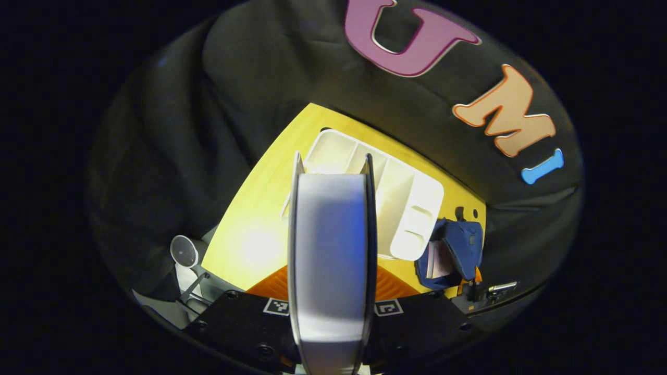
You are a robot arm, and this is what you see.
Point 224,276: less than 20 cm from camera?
No
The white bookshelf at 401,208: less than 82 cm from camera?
Yes
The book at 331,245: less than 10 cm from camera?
Yes
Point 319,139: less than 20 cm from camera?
No
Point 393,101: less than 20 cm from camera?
No
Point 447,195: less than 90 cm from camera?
Yes
